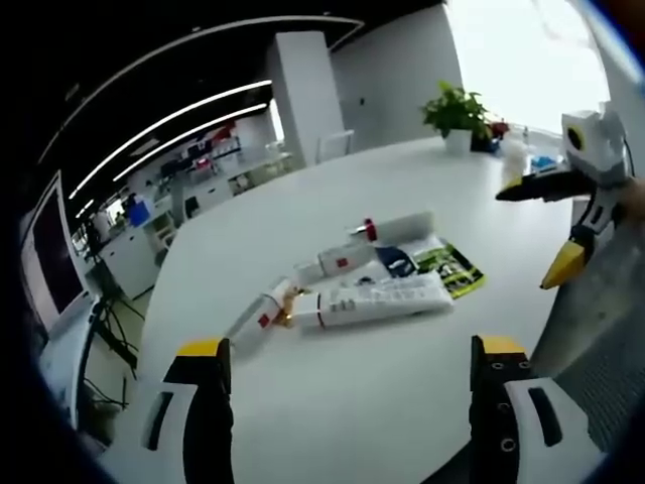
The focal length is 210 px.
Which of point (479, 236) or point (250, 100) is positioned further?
point (250, 100)

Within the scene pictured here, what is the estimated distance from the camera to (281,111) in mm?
2387

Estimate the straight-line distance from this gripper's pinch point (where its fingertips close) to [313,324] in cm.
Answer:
11.7

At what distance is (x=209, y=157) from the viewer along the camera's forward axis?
12.340 ft

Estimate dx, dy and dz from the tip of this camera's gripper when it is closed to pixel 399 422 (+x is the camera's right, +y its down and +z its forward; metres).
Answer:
(0.051, 0.099, 0.009)

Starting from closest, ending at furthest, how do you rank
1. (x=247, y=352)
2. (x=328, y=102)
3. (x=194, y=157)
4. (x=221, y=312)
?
(x=247, y=352) → (x=221, y=312) → (x=328, y=102) → (x=194, y=157)

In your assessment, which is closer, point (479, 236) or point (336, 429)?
point (336, 429)

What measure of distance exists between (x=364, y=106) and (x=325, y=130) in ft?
2.670

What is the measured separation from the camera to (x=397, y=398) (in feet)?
0.505

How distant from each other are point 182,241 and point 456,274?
2.736ft

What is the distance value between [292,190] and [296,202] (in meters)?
0.170

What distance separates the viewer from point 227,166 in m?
2.392

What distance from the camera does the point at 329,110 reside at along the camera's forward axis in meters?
2.417

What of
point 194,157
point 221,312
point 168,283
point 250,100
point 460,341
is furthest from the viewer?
point 250,100

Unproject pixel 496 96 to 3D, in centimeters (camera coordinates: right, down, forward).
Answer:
(152.8, -152.4, 129.8)

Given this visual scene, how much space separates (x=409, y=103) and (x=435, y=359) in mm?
2886

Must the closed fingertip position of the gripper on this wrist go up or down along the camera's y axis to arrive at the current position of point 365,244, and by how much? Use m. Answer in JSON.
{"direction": "up", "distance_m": 0.057}

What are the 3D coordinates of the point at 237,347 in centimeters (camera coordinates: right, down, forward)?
(-12.5, 11.6, 21.0)

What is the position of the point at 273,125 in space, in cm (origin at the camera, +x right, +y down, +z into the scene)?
(-171.7, -301.8, 441.2)

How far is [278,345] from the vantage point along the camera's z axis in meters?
0.229

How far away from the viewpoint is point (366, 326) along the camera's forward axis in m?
0.232

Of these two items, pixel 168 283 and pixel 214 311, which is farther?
pixel 168 283

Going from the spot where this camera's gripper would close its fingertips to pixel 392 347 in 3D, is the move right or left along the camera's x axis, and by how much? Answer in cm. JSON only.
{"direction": "right", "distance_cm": 5.3}

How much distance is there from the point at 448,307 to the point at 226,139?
548.3cm

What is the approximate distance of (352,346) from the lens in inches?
8.40

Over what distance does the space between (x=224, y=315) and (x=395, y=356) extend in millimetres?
257

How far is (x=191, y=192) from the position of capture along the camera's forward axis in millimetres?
2057
